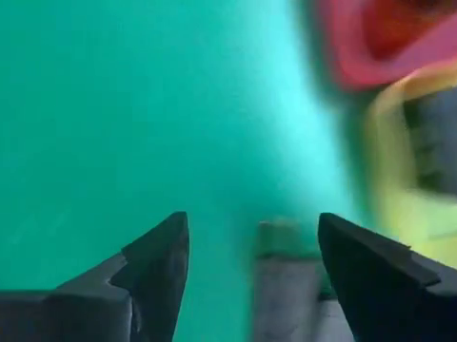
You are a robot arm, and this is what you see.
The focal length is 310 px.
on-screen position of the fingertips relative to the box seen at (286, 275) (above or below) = Above
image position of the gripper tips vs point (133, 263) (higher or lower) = Higher
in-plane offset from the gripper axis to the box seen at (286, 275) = Right: 2.1 cm; down: 5.5 cm
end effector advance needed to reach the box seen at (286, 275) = 4.1 cm
